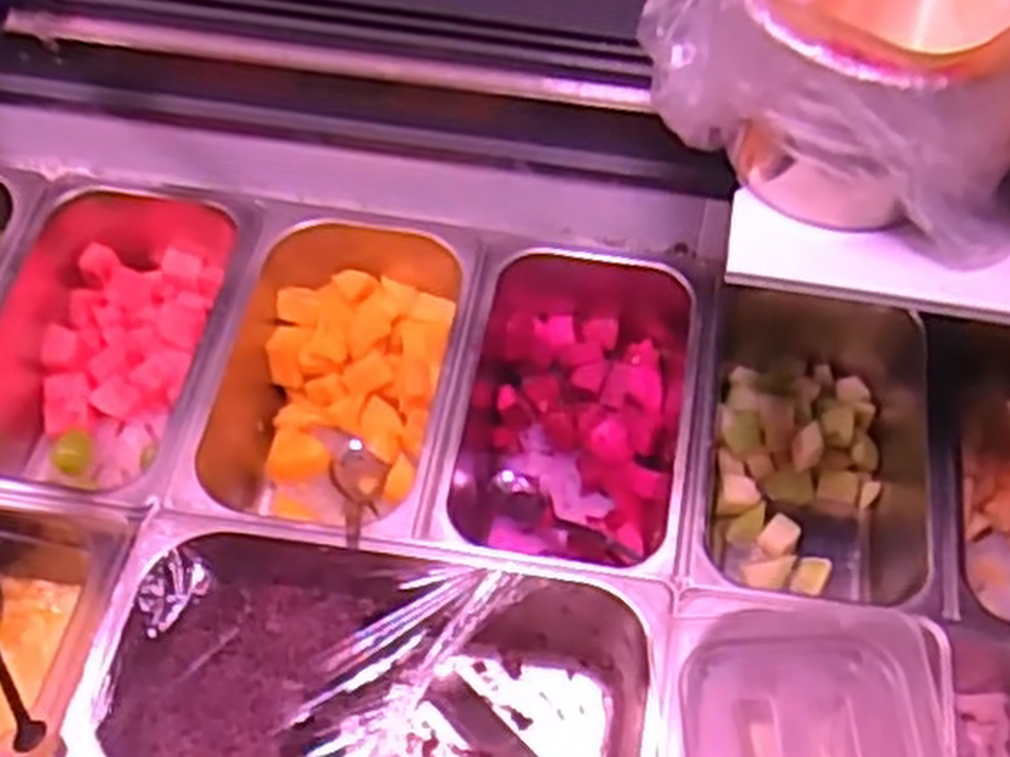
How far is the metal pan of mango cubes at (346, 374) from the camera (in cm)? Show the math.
Edges: (369, 223), (294, 526)
Physical span: about 21.9 cm
Span in the image = sqrt((369 - 294)^2 + (526 - 223)^2) = 312 px
Focal length: about 1090 px
Distance = focal length * physical span / span in the image = 1090 * 21.9 / 312 = 76.5 cm
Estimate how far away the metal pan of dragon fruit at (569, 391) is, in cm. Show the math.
Edges: (595, 259), (553, 559)
Physical span: about 21.1 cm
Span in the image = sqrt((595 - 553)^2 + (559 - 259)^2) = 303 px
Distance = focal length * physical span / span in the image = 1090 * 21.1 / 303 = 75.9 cm
